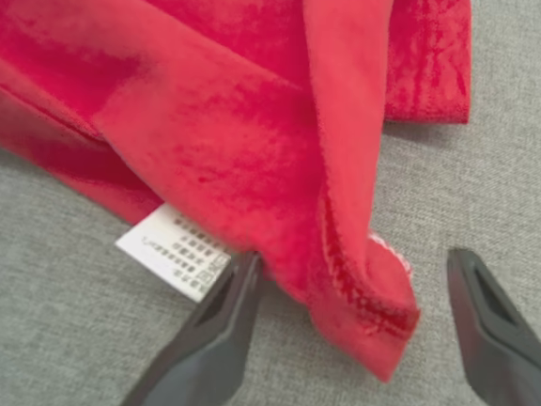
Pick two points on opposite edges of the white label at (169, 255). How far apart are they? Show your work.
Physical size: about 1.5 cm
Endpoints: (155, 275), (193, 223)
Size in pixels = sqrt((193 - 155)^2 + (275 - 223)^2) = 64 px
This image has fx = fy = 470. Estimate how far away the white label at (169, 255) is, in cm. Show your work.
Depth = focal length * physical size / size in pixels = 470 * 1.5 / 64 = 11.0 cm
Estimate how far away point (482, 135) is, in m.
0.168
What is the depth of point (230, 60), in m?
0.112
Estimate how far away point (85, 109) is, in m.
0.115
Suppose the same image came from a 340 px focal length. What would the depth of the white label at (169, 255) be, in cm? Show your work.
Depth = focal length * physical size / size in pixels = 340 * 1.5 / 64 = 8.0 cm
